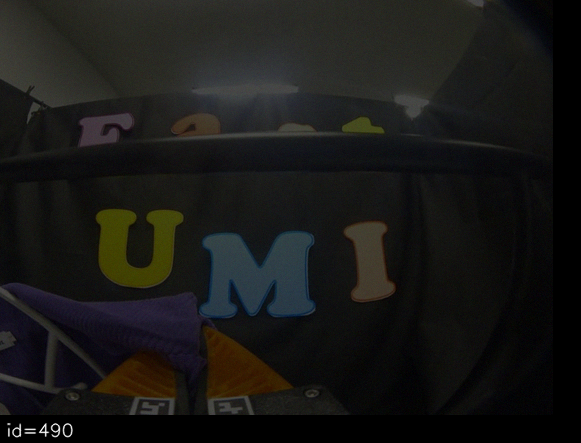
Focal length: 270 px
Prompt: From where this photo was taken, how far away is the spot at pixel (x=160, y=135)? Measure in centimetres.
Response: 96.7cm

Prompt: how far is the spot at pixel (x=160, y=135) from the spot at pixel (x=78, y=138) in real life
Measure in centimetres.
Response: 41.2cm

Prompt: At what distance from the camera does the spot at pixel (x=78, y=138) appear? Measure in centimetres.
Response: 90.1cm

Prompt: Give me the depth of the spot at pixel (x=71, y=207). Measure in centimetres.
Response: 80.5cm

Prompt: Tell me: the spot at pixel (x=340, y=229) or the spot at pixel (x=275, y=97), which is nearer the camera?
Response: the spot at pixel (x=340, y=229)

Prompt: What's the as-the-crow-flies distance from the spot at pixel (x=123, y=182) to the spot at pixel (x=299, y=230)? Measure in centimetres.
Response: 69.0cm

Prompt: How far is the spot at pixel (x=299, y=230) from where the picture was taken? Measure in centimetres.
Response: 91.7cm

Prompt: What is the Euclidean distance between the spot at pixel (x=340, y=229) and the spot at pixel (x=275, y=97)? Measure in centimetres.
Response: 68.9cm

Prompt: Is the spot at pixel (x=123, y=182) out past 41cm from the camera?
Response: yes

